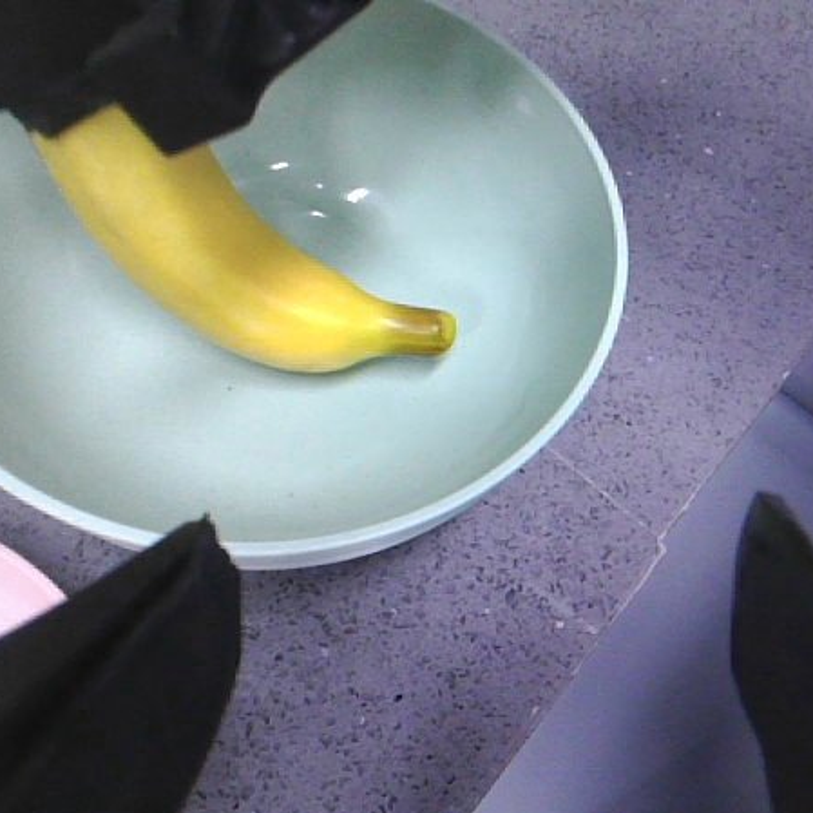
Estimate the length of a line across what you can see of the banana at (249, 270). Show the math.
Physical size ≈ 10.7 cm
Opposite edges: (56, 136), (373, 356)
Size in pixels = √((373 − 56)² + (356 − 136)²) = 386 px
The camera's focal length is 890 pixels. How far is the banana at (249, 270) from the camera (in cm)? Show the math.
Distance = focal length × physical size / size in pixels = 890 × 10.7 / 386 = 24.7 cm
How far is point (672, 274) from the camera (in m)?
0.377
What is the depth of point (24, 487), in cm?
19.4
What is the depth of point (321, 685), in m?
0.275
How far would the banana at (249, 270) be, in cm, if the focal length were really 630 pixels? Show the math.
Distance = focal length × physical size / size in pixels = 630 × 10.7 / 386 = 17.5 cm
